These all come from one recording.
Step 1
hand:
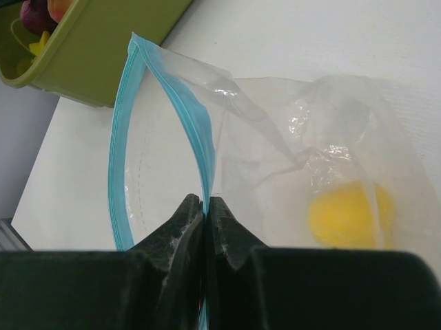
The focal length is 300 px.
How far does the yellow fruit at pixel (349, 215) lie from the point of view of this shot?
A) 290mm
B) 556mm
A)
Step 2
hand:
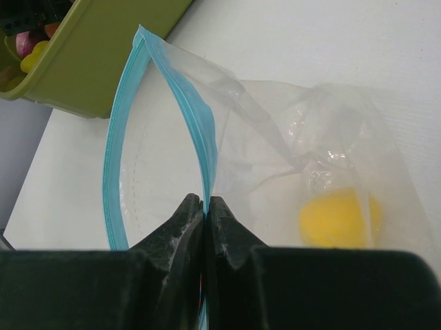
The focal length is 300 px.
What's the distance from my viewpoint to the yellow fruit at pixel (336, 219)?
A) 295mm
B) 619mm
A)
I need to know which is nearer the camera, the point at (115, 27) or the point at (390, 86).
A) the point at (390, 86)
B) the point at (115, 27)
A)
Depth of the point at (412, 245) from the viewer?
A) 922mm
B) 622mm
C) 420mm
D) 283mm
D)
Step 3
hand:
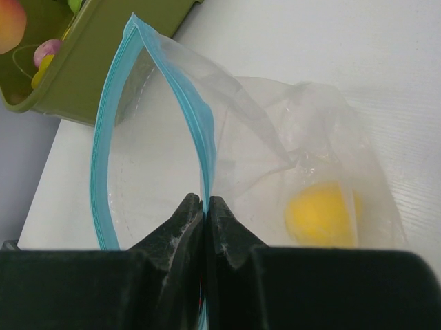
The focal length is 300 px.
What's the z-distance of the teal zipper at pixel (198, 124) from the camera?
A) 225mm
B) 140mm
B)
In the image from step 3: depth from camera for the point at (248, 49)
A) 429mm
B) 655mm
A)
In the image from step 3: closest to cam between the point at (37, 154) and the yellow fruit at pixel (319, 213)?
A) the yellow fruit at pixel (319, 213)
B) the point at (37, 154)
A)
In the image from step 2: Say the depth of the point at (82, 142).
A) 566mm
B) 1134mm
A)
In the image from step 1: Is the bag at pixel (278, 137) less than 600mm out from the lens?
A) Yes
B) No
A)
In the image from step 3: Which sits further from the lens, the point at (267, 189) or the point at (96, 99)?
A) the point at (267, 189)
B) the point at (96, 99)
B)
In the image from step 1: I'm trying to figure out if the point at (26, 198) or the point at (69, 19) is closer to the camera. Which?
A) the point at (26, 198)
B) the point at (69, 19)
B)
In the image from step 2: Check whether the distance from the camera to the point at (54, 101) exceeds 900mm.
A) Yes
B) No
B)
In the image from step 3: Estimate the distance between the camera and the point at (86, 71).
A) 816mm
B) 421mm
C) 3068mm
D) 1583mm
B)
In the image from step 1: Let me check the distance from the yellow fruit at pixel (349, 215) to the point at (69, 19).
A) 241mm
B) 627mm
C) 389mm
C)
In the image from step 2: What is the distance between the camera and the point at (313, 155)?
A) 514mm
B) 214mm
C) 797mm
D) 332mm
D)
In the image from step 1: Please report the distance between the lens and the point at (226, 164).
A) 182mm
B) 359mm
B)
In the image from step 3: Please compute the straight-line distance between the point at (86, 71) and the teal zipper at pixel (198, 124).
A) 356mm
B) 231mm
A)
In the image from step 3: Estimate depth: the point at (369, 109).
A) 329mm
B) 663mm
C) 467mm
A)
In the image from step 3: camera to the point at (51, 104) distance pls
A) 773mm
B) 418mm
B)
